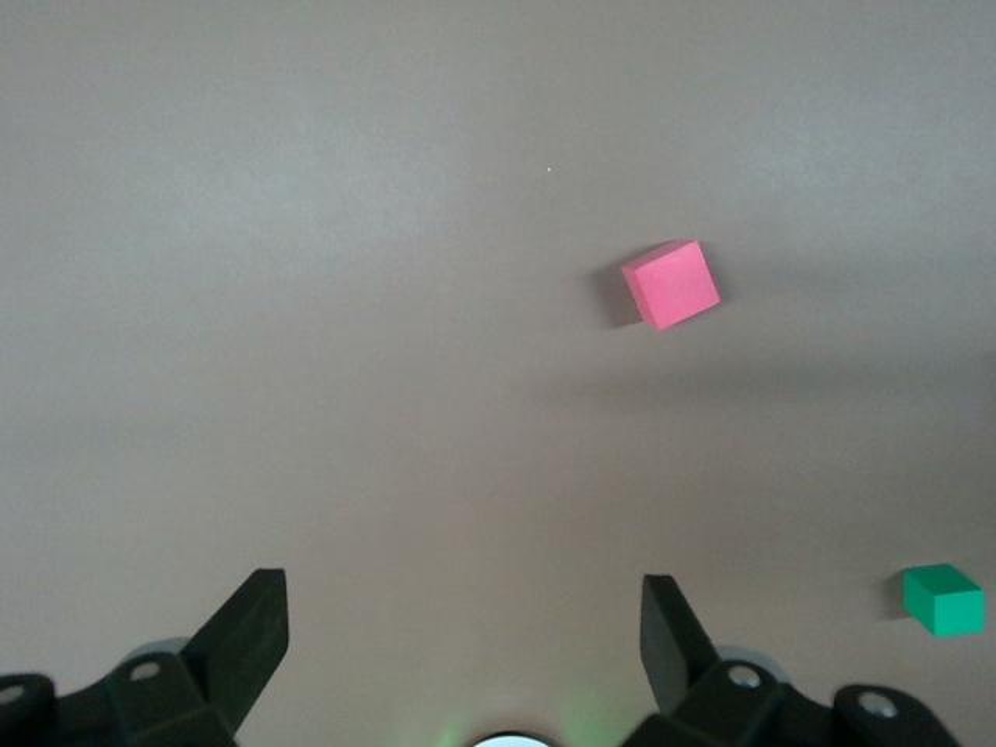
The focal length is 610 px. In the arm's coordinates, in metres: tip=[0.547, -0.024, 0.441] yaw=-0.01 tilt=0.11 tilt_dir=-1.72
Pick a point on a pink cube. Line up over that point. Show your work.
Pink cube: pixel (673, 284)
Where the gripper would land: (499, 353)
Gap right in the picture ≈ 0.153 m
Gap up in the picture ≈ 0.069 m
Picture right, in the arm's axes = (cos(yaw), sin(yaw)) = (cos(-0.01), sin(-0.01)) = (1.000, -0.010)
Picture up, in the arm's axes = (-sin(yaw), cos(yaw)) = (0.010, 1.000)
Move = gap right × picture right + gap up × picture up = 0.153 × (1.000, -0.010) + 0.069 × (0.010, 1.000) = (0.154, 0.067) m
New position = tip + move = (0.547, -0.024) + (0.154, 0.067) = (0.701, 0.043) m
Length of the move = √(0.154² + 0.067²) = 0.168 m
Already lined up (within 0.02 m)? 0.168 ≥ 0.02, so no
